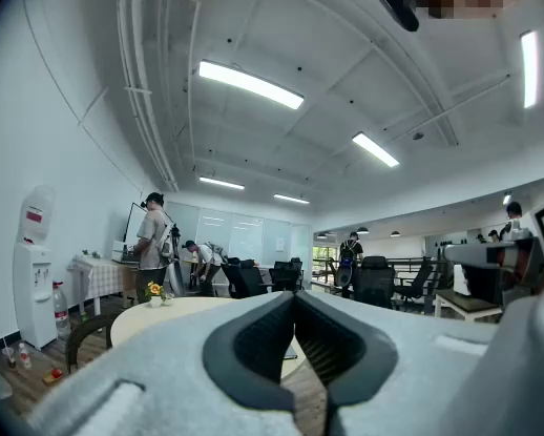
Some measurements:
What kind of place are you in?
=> An indoor office or workshop-like room
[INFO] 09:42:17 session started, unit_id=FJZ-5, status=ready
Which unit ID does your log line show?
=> The unit ID in the log line is FJZ-5.
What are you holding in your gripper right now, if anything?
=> The gripper doesn't appear to be holding anything.
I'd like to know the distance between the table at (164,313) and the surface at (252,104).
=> 3.31m
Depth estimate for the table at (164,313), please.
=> 0.75m
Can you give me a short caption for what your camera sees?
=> A wide-angle view past dark gripper fingers shows several people in a bright room with tables and black chairs.
